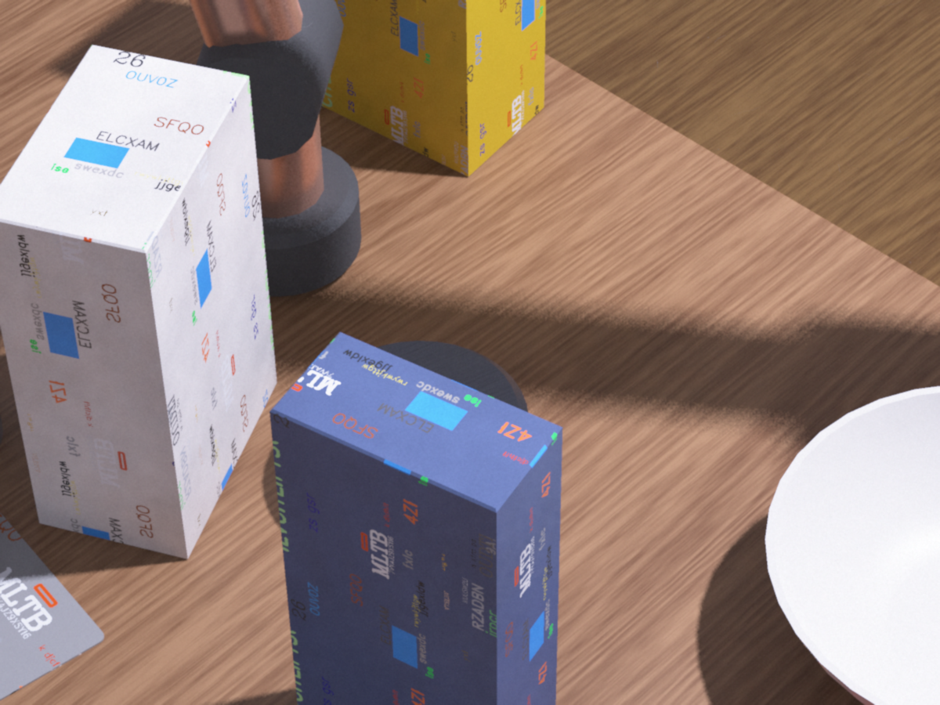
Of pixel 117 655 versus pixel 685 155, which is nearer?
pixel 117 655

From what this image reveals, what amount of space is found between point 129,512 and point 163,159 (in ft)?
0.486

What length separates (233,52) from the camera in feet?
3.241

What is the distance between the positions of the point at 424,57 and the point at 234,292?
181mm

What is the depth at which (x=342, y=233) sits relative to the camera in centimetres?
106.2

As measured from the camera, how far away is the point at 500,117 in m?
1.124

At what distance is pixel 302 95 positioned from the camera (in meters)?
0.994

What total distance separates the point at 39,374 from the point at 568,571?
211 millimetres

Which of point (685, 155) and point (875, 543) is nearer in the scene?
point (875, 543)

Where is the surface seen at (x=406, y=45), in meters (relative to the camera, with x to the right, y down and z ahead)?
(-0.027, -0.131, 1.095)

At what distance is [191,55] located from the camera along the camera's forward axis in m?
1.184

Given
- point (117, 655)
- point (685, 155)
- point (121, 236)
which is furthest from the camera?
point (685, 155)

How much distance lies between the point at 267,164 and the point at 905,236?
3.975ft

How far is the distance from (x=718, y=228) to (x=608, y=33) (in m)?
1.277

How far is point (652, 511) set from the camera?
989 mm

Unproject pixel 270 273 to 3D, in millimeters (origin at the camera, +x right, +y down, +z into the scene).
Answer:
(-82, -32, 1058)

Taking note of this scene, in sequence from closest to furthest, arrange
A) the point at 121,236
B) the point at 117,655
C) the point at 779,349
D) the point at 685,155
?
the point at 121,236
the point at 117,655
the point at 779,349
the point at 685,155

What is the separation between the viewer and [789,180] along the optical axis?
7.254 feet

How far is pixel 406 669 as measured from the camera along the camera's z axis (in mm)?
838

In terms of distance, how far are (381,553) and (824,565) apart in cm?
21.4

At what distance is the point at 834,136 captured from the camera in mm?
2250

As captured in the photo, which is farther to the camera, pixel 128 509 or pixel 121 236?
pixel 128 509

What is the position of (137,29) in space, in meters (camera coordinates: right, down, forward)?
(-0.155, -0.151, 1.198)
